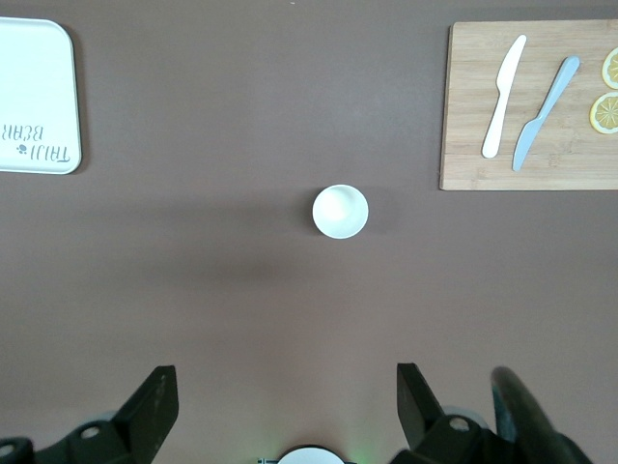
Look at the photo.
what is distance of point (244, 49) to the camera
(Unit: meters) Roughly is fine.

0.55 m

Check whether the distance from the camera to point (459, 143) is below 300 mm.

no

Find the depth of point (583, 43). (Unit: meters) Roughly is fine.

0.53 m

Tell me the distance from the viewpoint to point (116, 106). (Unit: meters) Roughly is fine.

0.57 m

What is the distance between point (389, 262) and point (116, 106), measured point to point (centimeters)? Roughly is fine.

49 cm

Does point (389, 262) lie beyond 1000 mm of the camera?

no

